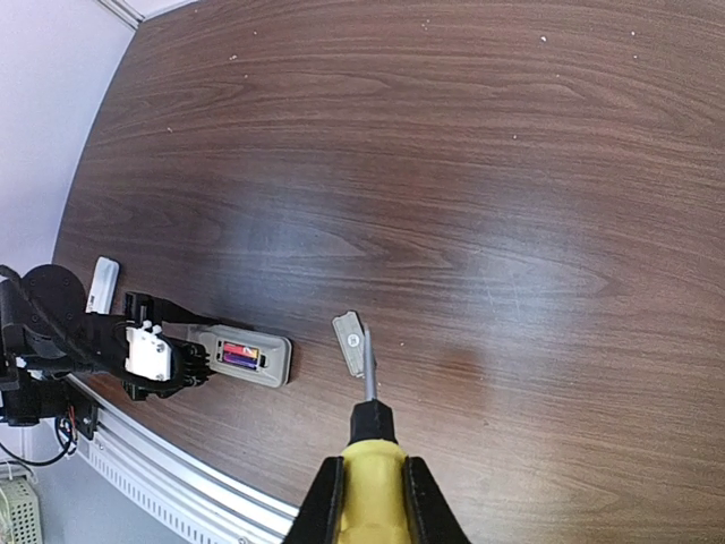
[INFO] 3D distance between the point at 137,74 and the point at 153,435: 61.7 centimetres
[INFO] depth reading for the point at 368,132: 38.4 centimetres
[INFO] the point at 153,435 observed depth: 41.2 centimetres
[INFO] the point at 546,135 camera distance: 32.6 centimetres
